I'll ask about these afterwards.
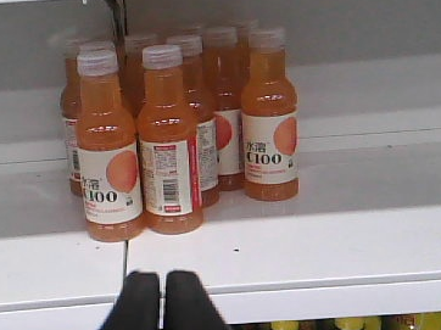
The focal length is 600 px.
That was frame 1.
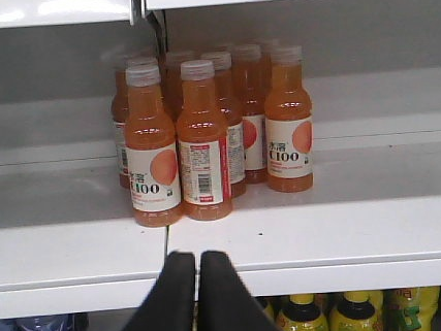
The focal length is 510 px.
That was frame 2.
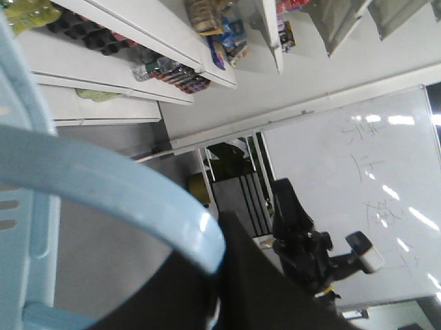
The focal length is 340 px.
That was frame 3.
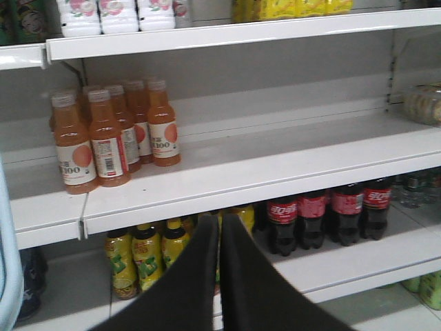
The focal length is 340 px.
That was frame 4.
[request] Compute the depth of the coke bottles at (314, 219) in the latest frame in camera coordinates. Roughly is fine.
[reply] roughly 899 millimetres
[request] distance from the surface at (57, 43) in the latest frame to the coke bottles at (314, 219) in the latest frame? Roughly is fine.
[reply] roughly 712 millimetres
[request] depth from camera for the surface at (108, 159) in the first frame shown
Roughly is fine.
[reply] roughly 597 millimetres
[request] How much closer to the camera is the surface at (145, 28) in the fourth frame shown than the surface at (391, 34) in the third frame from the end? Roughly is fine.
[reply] 203 millimetres
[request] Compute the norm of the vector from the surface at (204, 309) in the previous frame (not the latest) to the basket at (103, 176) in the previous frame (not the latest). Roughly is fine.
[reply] roughly 37 millimetres
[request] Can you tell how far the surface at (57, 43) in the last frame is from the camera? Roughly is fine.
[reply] roughly 497 millimetres
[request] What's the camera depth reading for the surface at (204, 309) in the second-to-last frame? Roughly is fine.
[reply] roughly 76 millimetres
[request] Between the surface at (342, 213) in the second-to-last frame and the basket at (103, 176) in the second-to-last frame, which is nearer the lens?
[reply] the basket at (103, 176) in the second-to-last frame
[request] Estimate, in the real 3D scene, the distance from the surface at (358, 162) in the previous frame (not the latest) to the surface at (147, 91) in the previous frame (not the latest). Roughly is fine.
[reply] roughly 1236 millimetres
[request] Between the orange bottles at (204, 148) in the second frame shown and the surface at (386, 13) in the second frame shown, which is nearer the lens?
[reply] the orange bottles at (204, 148) in the second frame shown
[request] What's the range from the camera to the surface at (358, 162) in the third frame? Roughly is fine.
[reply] roughly 1923 millimetres
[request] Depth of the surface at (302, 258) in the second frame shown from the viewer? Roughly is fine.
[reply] roughly 551 millimetres
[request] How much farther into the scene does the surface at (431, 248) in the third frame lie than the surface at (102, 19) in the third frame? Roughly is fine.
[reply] roughly 1270 millimetres
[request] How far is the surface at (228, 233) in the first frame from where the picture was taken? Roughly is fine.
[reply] roughly 642 millimetres
